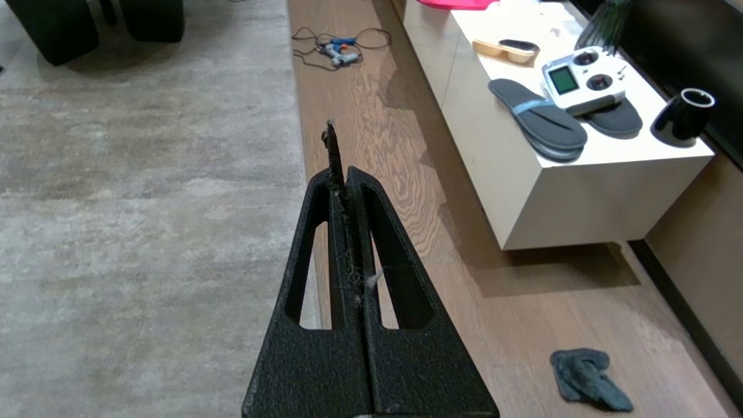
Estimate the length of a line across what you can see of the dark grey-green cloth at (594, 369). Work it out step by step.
Physical span: about 12.1 cm
Opposite edges: (587, 403), (599, 350)
Apparent span = sqrt((599 - 587)^2 + (403 - 350)^2) = 54 px
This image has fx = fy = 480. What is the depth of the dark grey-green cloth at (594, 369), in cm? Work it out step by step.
Distance = focal length * physical span / apparent span = 480 * 12.1 / 54 = 107.6 cm
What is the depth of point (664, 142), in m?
1.029
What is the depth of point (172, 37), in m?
2.044
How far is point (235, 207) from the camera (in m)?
1.445
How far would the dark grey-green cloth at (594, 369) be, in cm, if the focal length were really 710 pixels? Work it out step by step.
Distance = focal length * physical span / apparent span = 710 * 12.1 / 54 = 159.1 cm
